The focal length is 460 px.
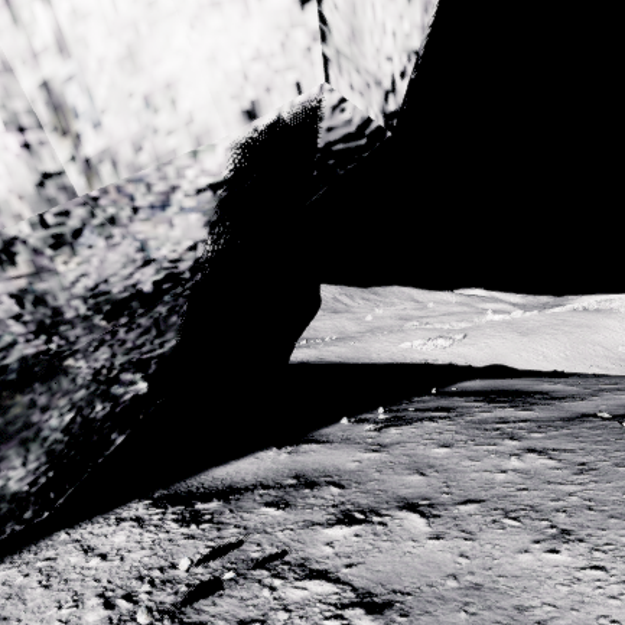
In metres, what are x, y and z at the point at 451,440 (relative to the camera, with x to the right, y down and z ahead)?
(0.77, 0.74, 2.72)

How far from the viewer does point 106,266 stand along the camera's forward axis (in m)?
1.35

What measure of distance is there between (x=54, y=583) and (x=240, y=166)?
5.20 ft

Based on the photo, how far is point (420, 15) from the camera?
1376 mm

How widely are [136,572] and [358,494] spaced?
0.94 metres

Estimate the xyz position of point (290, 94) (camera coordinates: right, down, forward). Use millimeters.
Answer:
(-61, -539, 1170)

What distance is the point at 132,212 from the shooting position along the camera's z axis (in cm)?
125

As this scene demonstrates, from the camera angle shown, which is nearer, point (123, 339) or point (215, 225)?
point (215, 225)

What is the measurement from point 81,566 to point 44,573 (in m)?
0.14

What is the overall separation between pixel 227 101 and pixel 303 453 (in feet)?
7.03

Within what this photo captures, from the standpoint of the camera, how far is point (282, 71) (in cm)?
115

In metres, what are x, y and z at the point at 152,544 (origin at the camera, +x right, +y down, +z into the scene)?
(-0.64, 0.93, 1.75)

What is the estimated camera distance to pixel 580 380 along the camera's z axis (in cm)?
450

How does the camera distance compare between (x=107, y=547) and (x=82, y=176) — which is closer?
(x=82, y=176)

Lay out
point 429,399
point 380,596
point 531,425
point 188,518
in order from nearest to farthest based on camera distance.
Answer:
point 380,596 → point 188,518 → point 531,425 → point 429,399

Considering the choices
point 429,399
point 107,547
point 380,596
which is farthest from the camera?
point 429,399

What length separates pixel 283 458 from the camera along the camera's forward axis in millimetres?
2717

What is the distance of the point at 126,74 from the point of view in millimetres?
1083

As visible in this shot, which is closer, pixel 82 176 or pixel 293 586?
pixel 82 176

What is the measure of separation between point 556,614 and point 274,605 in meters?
0.70

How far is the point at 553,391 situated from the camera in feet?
12.9

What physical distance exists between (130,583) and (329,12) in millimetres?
1816

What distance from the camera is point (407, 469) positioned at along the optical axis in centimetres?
227
